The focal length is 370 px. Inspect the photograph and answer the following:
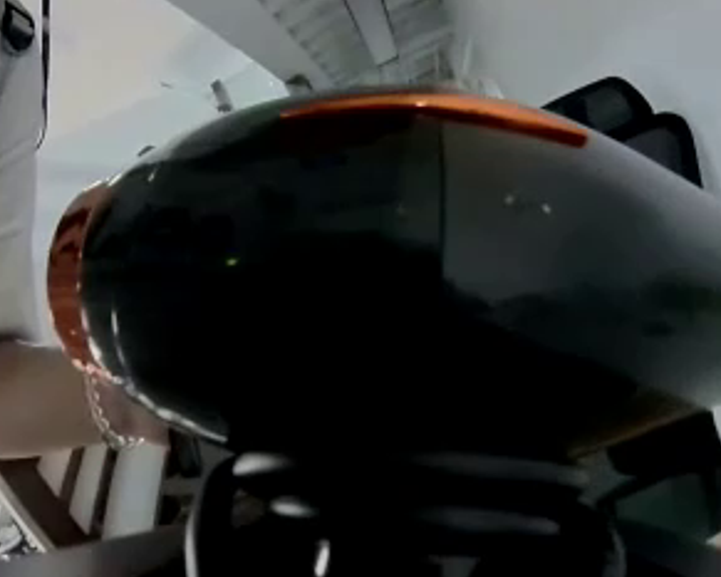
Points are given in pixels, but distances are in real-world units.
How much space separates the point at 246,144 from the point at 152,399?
7.5 centimetres

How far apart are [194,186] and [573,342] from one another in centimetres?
9.5

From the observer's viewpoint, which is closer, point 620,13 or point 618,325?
point 618,325

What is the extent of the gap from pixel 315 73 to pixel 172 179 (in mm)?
2543

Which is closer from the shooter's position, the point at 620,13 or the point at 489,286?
the point at 489,286

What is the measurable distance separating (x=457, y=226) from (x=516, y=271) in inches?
0.64

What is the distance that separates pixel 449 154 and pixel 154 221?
0.226ft

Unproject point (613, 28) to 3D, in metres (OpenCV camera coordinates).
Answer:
(0.689, -0.785, 0.825)

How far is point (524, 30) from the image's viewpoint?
139.3 centimetres

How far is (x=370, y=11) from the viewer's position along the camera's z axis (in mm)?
1761

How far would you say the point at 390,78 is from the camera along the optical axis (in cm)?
313.3

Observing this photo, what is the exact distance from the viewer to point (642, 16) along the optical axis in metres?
0.690

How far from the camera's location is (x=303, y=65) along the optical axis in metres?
2.081

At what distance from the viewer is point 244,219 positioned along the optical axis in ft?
0.270

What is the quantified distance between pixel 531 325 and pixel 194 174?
8.5 centimetres

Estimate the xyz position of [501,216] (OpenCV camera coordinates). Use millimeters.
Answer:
(30, -16, 76)

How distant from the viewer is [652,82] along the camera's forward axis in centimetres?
77.3

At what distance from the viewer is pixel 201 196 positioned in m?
0.084

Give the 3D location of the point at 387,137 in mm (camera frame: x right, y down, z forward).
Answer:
(5, -33, 80)

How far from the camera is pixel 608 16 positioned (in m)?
0.819
